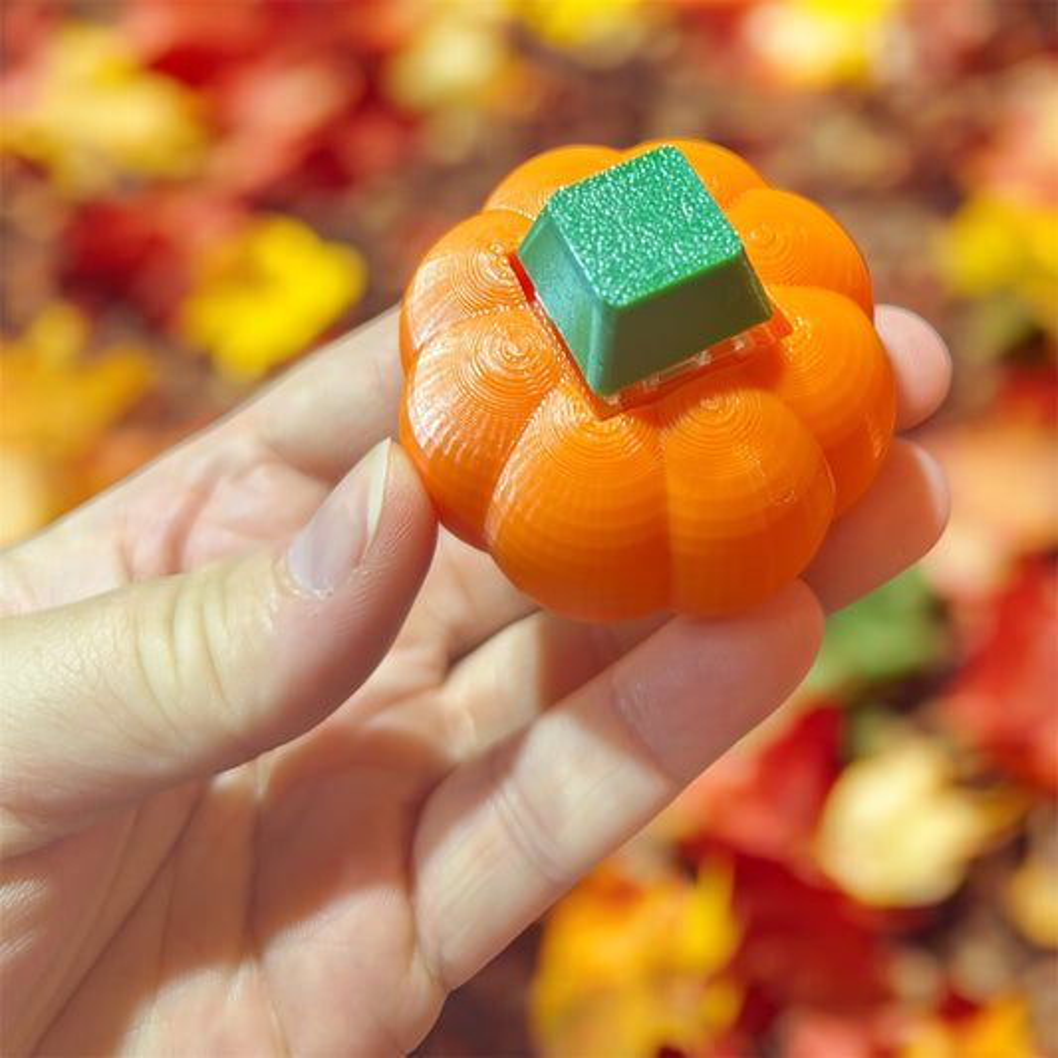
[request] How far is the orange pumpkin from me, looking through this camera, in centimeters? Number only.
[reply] 18.8
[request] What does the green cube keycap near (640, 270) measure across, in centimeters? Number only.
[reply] 2.0
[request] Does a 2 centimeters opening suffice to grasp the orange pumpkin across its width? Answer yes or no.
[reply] no
